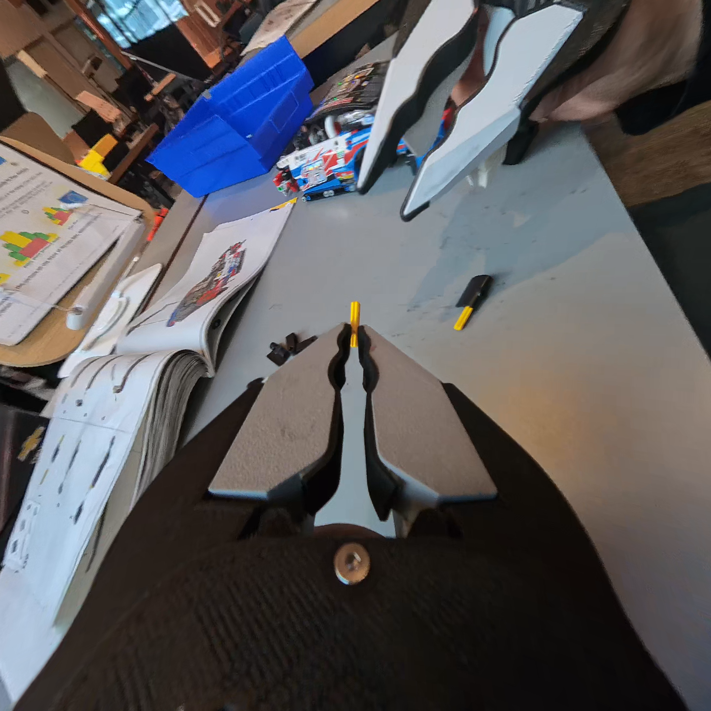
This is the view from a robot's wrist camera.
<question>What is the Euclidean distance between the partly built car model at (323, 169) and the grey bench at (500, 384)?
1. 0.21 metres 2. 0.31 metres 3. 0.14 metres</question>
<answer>2</answer>
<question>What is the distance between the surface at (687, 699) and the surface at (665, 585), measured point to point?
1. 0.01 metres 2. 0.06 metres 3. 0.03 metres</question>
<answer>3</answer>
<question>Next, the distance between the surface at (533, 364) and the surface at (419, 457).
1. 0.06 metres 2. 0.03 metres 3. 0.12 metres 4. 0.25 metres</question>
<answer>3</answer>
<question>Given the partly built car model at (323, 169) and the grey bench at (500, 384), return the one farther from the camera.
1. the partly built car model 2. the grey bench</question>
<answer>1</answer>
